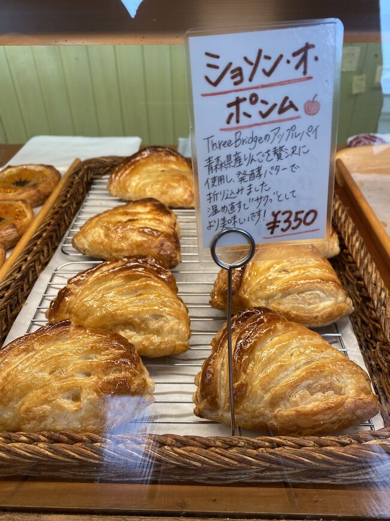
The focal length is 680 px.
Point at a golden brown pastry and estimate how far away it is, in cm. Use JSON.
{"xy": [281, 380], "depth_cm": 46.0}
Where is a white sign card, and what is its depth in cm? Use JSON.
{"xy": [266, 130], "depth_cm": 38.7}
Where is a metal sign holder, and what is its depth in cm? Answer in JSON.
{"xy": [228, 310], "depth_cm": 43.8}
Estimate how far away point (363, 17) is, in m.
0.44
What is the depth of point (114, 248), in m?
0.65
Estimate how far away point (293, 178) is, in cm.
40.6
